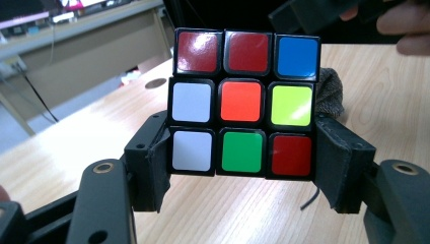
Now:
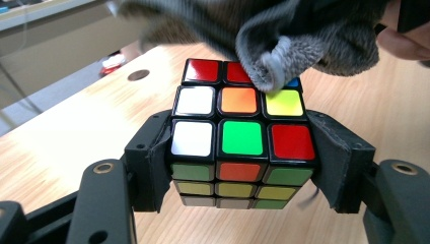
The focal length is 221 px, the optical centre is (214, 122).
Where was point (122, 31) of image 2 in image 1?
[140, 48]
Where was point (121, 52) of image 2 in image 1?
[138, 68]
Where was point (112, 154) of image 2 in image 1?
hidden
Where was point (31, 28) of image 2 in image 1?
[58, 47]
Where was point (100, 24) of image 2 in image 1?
[120, 42]
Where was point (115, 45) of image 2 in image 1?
[133, 61]
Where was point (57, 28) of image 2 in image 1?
[80, 46]
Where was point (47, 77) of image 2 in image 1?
[69, 92]
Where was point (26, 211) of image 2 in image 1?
hidden
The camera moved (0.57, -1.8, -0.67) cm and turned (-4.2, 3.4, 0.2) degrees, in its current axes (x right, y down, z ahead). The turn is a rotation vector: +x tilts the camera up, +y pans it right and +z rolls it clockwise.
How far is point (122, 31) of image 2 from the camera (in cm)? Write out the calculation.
Same point in image 1: (140, 48)
Lens distortion: small
Corrected for the turn = (140, 48) rotated by (4.2, -3.4, -0.2) degrees = (122, 28)
Parallax in y = 28 - 31 = -3 px, too small to triangulate
Estimated depth ≈ 163.3 cm
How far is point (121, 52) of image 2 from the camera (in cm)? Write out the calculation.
Same point in image 1: (138, 68)
Lens distortion: small
Corrected for the turn = (138, 68) rotated by (4.2, -3.4, -0.2) degrees = (121, 49)
Parallax in y = 49 - 52 = -3 px, too small to triangulate
Estimated depth ≈ 214.1 cm
